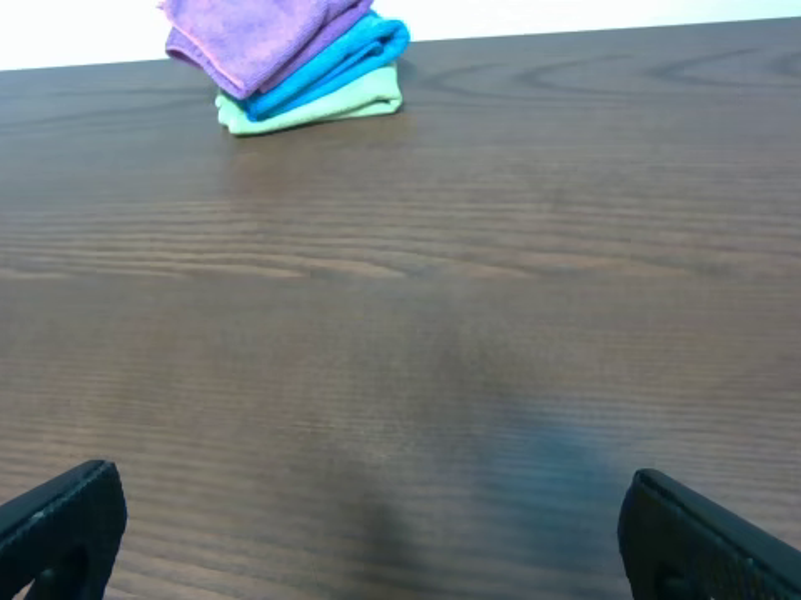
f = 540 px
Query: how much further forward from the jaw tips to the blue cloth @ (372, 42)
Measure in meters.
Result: 0.419
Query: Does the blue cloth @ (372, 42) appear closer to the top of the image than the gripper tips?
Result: yes
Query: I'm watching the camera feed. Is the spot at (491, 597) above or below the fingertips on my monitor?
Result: below
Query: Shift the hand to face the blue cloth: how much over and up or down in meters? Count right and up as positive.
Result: (+0.004, +0.068)
